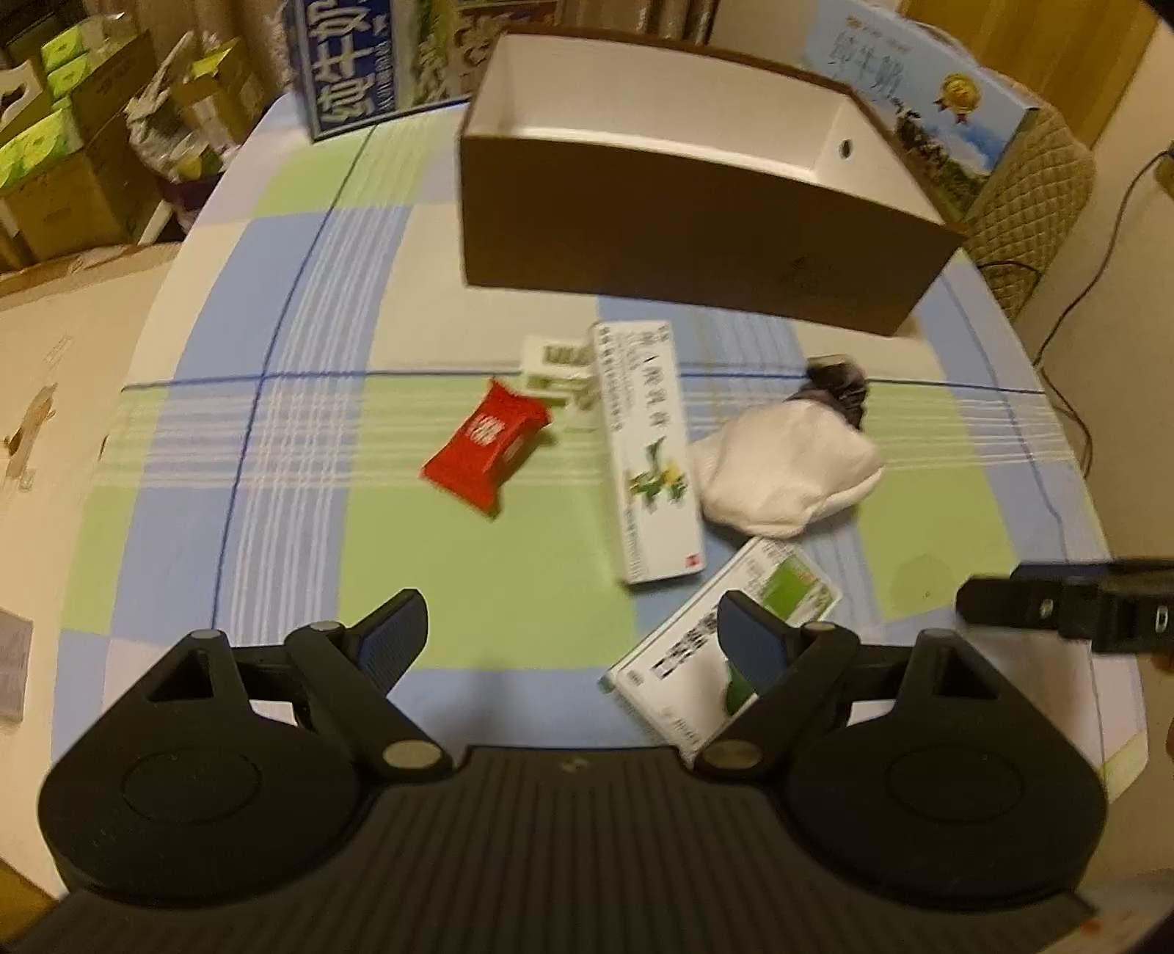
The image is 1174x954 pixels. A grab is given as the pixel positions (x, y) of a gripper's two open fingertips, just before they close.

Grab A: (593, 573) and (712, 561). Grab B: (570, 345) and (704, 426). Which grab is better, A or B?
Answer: B

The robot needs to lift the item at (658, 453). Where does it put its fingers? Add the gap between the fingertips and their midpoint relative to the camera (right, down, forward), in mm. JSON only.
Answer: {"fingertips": [[579, 472], [695, 459]], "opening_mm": 62, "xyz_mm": [33, 0, 274]}

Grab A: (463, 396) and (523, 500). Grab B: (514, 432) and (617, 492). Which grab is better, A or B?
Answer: A

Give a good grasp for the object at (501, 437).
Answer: [[449, 419], [531, 471]]

